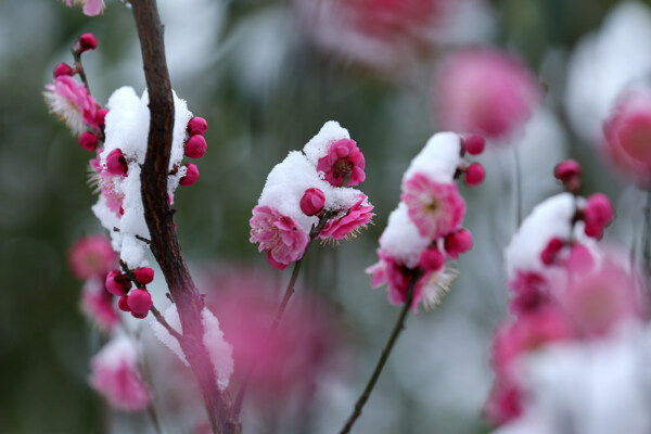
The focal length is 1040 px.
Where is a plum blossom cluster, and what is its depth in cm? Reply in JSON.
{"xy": [559, 289], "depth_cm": 35.3}
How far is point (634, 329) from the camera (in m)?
0.326
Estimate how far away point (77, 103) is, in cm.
32.7
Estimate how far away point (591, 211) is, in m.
0.341
